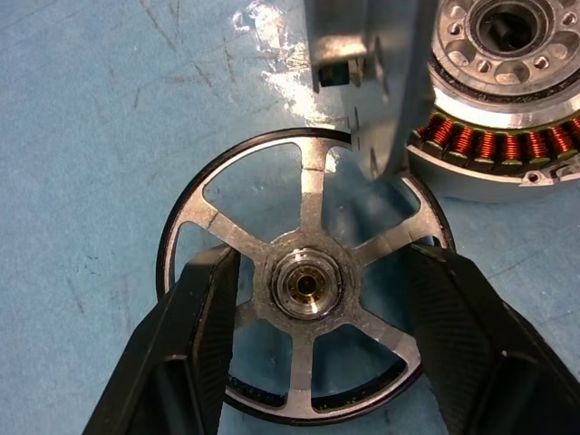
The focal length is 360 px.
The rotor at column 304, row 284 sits 98 mm from the camera.
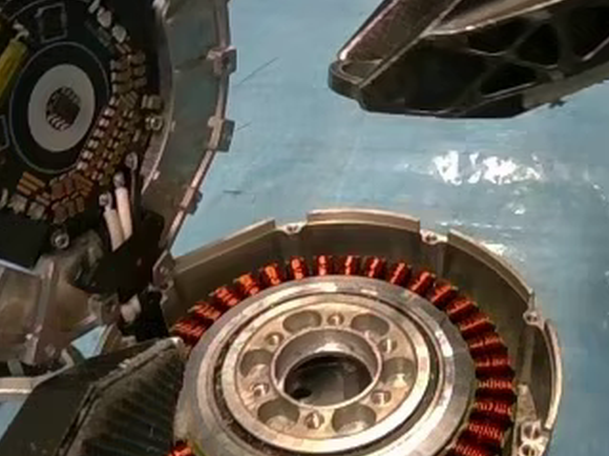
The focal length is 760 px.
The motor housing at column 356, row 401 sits 142 mm from the camera.
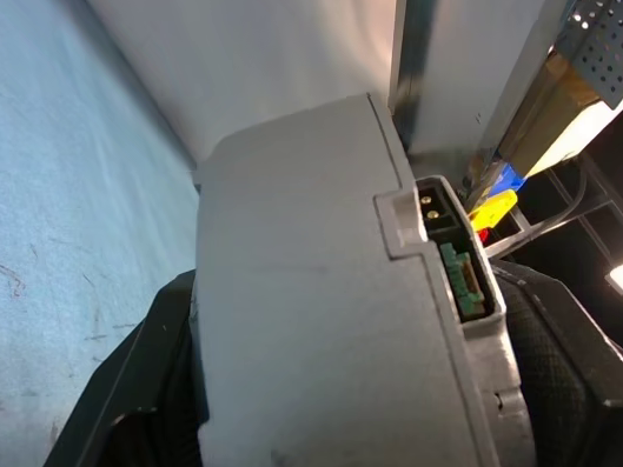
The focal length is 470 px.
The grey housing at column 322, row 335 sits 63 mm from the camera.
